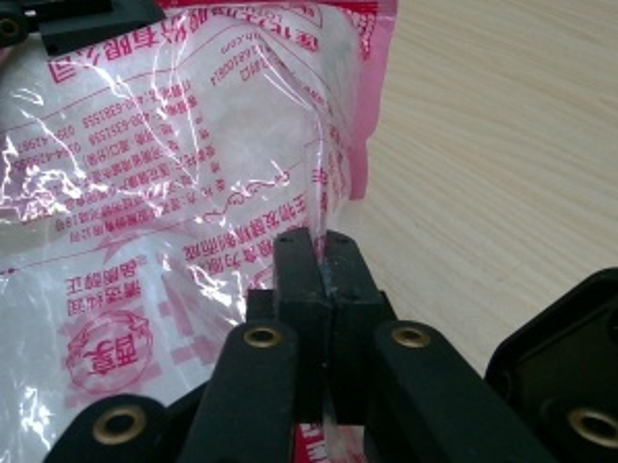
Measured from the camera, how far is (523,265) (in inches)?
10.38

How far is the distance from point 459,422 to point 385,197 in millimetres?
254

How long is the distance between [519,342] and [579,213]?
0.187 m

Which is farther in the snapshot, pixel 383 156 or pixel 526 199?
pixel 383 156

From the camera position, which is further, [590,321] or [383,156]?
[383,156]

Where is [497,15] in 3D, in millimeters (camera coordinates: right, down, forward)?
(161, -186, 400)

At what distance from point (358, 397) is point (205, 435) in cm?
3.7

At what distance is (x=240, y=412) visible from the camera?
5.5 centimetres

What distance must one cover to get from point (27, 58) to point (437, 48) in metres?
0.318

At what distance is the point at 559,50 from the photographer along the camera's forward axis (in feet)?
1.194

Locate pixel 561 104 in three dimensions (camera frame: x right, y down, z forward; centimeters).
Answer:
(17.7, -9.0, 33.2)

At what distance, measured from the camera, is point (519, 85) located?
34.7 centimetres

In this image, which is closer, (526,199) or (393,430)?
(393,430)

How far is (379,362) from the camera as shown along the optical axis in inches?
2.76

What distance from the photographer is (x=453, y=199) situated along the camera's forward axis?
0.296m

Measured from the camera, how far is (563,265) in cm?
26.1

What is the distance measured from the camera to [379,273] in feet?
0.888
